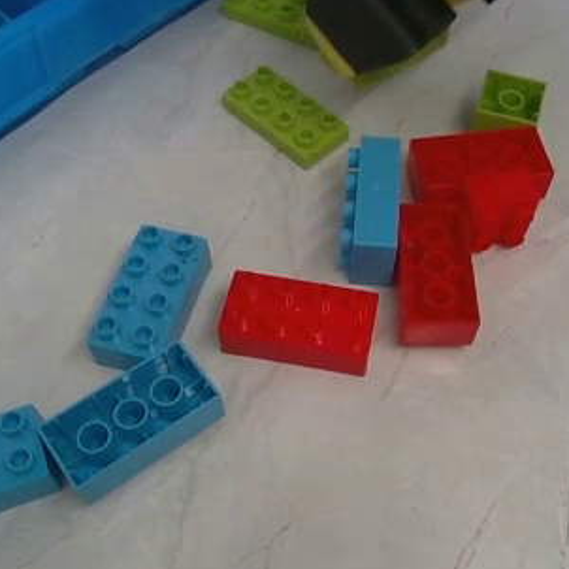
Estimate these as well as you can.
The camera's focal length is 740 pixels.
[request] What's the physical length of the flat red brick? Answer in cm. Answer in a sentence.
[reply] I make the flat red brick about 6.4 cm.
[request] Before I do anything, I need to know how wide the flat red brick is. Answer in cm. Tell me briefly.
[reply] Close to 3.6 cm.
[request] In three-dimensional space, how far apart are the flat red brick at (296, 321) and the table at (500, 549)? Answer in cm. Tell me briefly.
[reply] Roughly 12.2 cm in a straight line.
